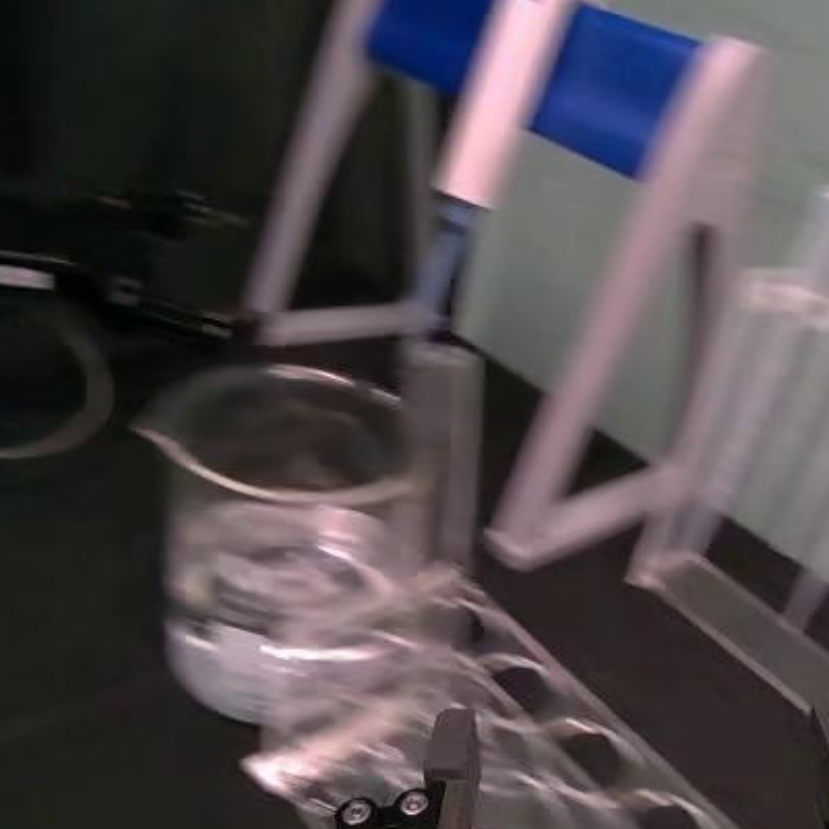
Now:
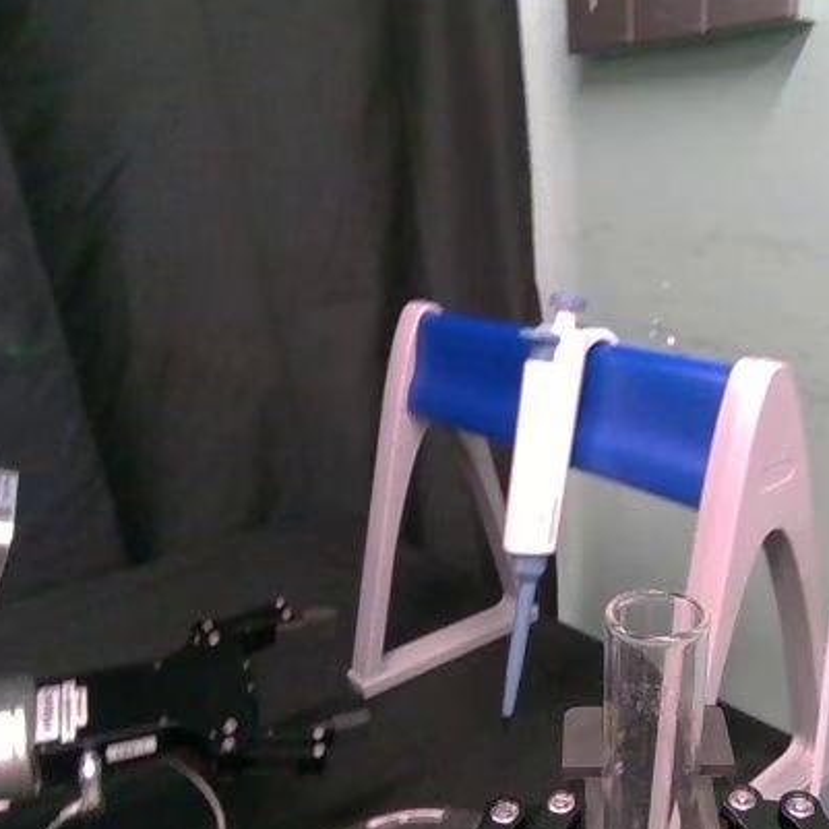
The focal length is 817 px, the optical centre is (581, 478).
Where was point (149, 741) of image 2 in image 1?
[42, 276]
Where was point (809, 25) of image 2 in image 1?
out of view
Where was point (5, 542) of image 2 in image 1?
out of view
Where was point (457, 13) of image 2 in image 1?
out of view
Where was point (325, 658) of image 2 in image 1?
[214, 307]
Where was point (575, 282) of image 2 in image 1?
hidden
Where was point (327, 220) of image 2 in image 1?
out of view
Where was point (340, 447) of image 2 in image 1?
[254, 119]
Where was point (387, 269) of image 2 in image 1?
out of view
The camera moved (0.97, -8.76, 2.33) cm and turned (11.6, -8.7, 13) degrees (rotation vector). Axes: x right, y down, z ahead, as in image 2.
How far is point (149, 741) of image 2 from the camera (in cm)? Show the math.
Same point in image 1: (42, 276)
Lens distortion: small
Without the rotation = (42, 276) rotated by (-11.6, 8.7, -13) degrees = (200, 554)
Disparity in y = 554 - 741 = -187 px
Pixels from centre = 554 - 478 = 76 px
Depth = (focal length * move down - pixels from centre * move ahead) / disparity = (817 * (-8.76) - 76 * 2.33) / (-187) = (-7156.92 - 177.08) / (-187) = -7334 / (-187) = 39.2 cm
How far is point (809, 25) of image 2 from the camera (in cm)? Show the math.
Same point in image 1: out of view, so can't triangulate
Depth ≈ 68.2 cm
